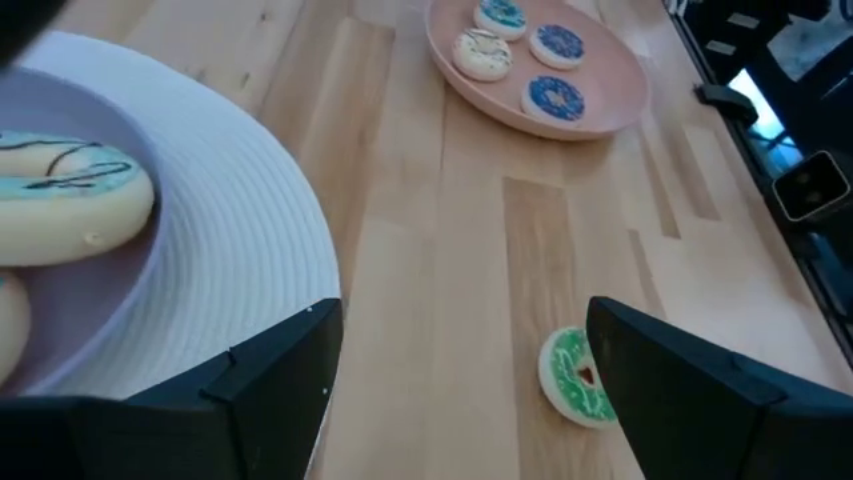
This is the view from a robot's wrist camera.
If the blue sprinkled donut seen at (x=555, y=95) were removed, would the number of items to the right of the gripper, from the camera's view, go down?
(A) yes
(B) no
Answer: (A)
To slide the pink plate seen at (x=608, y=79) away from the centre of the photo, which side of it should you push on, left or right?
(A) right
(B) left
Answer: (B)
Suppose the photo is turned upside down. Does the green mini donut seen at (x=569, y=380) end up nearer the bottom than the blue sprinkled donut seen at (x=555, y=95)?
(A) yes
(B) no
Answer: (B)
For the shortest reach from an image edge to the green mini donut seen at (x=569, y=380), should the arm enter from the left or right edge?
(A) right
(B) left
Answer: (A)
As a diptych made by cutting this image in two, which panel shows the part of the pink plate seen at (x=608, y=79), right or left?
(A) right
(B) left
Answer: (A)
